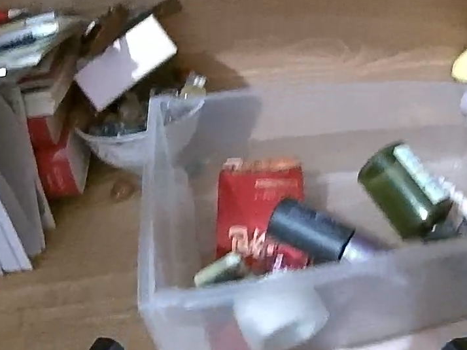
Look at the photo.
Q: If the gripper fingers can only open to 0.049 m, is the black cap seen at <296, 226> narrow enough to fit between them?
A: yep
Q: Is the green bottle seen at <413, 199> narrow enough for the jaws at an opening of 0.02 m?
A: nope
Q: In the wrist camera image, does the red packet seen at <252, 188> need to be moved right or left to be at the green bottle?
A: right
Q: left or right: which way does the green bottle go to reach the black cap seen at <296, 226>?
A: left
